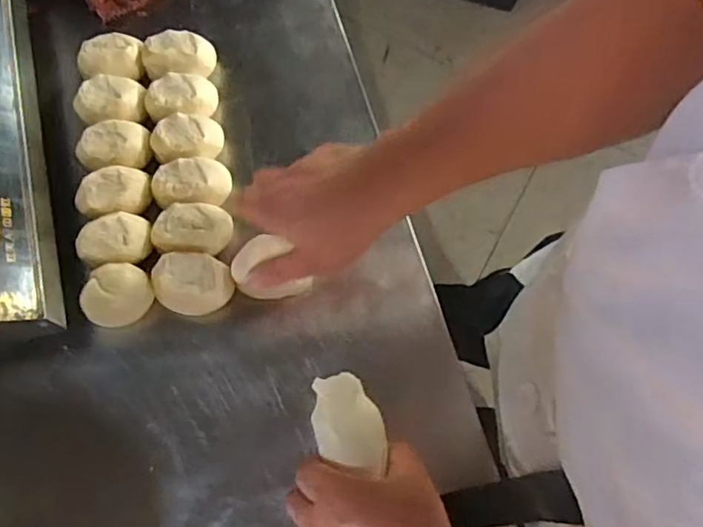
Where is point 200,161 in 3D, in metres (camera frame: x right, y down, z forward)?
(-0.143, -0.096, 0.545)

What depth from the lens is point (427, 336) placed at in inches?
21.53

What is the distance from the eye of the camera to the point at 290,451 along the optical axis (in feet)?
1.672

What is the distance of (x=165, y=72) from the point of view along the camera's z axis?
0.568m

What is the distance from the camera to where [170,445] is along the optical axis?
1.647ft

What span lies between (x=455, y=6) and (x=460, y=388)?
5.376 ft

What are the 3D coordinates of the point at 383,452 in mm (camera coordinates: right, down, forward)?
(22, 139, 440)

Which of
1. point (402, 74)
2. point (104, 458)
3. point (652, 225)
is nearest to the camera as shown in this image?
point (652, 225)

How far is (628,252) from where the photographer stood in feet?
0.893

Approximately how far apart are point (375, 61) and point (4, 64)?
1366 millimetres

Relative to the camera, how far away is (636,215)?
0.274 meters

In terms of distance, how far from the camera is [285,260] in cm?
43.8

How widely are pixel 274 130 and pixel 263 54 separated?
8.9 centimetres

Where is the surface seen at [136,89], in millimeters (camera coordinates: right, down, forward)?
(-212, -172, 561)

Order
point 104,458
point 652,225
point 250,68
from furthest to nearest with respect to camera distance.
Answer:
point 250,68 → point 104,458 → point 652,225

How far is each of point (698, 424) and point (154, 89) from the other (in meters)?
0.512

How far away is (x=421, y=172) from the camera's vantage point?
397 mm

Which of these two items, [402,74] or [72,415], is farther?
[402,74]

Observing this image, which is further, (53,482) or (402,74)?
(402,74)

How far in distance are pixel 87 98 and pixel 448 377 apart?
433 mm

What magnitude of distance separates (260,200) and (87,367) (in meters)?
0.235

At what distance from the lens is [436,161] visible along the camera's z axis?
39.3 cm

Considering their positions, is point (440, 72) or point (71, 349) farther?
point (440, 72)
